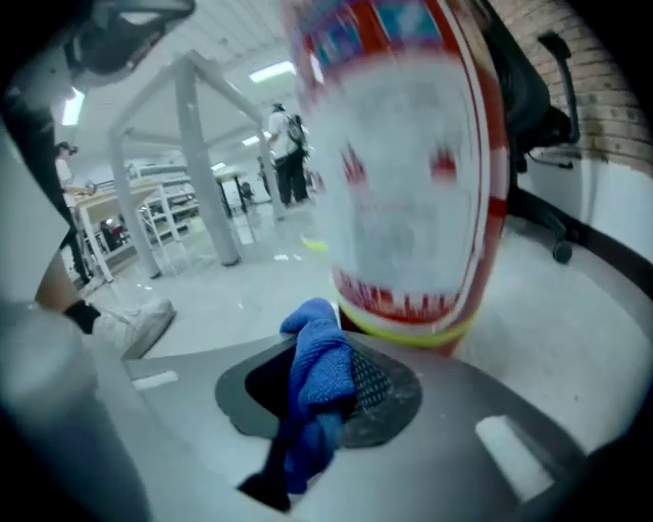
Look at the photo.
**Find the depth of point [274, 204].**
The range from the camera to point [274, 204] is 1.077 m.

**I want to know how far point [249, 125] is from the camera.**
From the lens, point [249, 125] is about 0.794 m away.

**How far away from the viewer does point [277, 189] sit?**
The z-distance from the camera to point [277, 189] is 1.058 m.

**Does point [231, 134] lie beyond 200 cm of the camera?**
no

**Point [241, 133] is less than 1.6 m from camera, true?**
yes

